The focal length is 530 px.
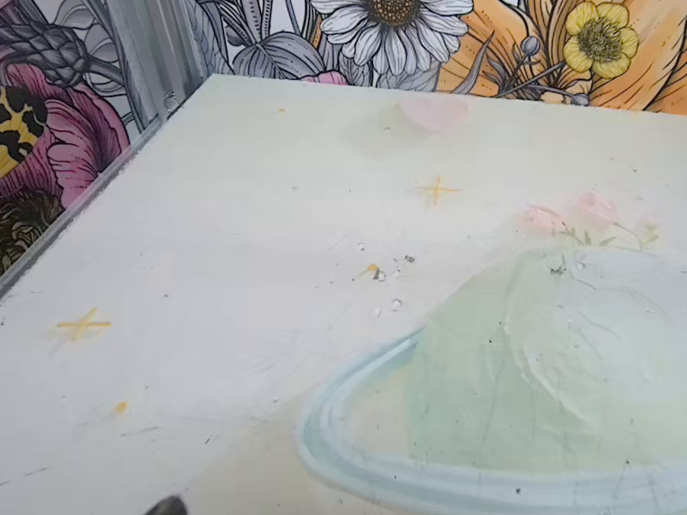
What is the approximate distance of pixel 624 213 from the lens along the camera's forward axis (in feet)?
0.973

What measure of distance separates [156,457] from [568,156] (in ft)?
0.940

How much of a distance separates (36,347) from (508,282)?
22.0 cm

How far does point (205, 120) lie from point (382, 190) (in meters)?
0.152

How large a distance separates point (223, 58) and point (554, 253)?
1.110ft

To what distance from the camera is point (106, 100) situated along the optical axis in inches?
17.61

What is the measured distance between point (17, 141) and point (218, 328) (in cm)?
20.1

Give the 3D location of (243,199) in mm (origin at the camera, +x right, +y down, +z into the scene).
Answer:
(-56, -34, 342)

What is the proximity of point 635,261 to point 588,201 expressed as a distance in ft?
0.177

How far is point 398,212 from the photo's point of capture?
0.320 meters

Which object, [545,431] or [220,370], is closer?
[545,431]

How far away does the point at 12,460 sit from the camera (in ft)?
0.779

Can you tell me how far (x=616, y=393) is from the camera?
217 mm

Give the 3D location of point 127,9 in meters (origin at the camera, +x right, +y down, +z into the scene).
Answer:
(-0.156, -0.177, 0.442)

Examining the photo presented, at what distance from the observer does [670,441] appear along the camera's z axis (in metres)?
0.198

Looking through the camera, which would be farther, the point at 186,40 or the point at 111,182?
the point at 186,40

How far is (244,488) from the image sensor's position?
21.5 centimetres

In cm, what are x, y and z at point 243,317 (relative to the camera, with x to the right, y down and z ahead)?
(-4.4, 2.6, 27.4)

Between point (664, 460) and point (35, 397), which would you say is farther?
point (35, 397)

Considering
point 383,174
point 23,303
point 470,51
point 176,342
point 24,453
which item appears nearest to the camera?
point 24,453

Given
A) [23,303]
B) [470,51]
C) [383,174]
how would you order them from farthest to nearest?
[470,51] > [383,174] > [23,303]

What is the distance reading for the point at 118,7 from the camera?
1.441ft

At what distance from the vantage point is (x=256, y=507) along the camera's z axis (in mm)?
209
